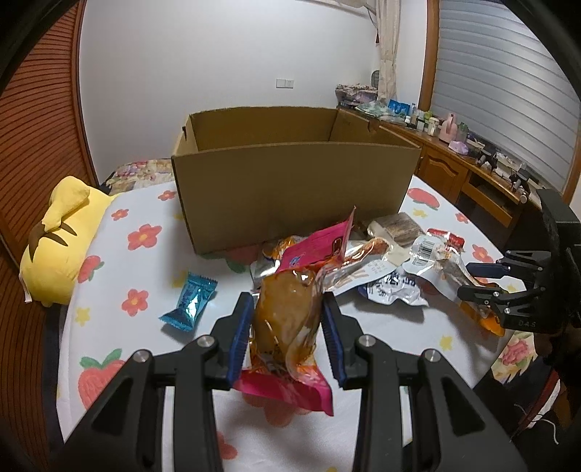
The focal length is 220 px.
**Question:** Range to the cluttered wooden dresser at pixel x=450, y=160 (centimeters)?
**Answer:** Around 105.9 cm.

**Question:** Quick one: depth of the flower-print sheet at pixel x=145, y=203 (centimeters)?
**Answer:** Around 32.8 cm.

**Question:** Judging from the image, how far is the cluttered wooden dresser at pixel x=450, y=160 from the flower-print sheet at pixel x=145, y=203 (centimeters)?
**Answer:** Somewhere around 152.6 cm.

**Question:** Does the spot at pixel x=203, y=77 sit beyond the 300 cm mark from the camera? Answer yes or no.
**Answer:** no

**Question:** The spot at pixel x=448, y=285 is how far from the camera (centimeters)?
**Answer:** It's about 20.1 cm away.

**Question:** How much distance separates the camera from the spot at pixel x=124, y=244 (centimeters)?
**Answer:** Estimated at 25.1 cm.

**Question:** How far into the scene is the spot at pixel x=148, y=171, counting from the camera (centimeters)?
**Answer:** That's 102.6 cm.

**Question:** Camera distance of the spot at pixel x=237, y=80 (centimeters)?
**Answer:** Looks like 156.8 cm.

